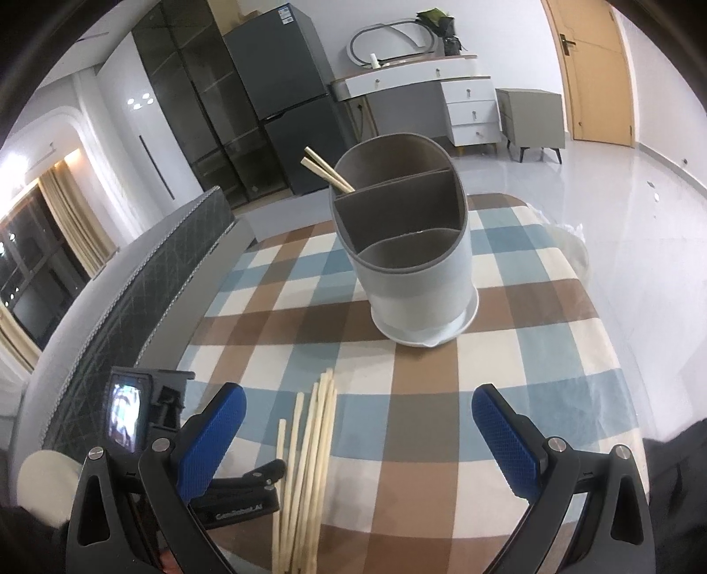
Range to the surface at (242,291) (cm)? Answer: approximately 44.7 cm
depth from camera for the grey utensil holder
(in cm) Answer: approximately 20.5 cm
